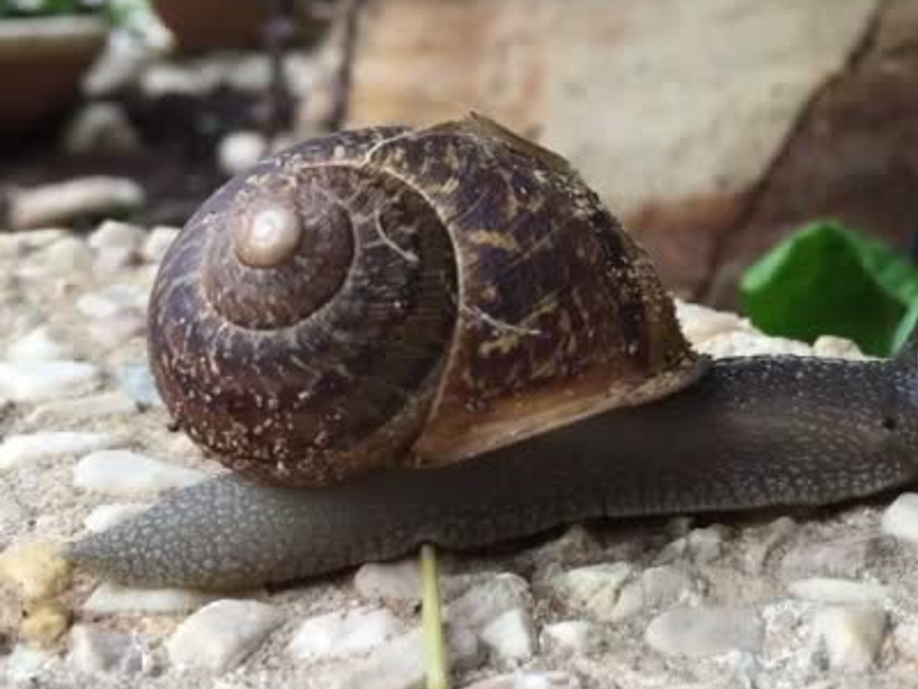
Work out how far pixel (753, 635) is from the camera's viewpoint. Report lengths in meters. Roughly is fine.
Somewhere near 0.14 m.

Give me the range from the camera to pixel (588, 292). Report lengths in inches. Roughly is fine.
Pixel (588, 292) sits about 6 in away.

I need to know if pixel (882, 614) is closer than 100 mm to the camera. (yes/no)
No.

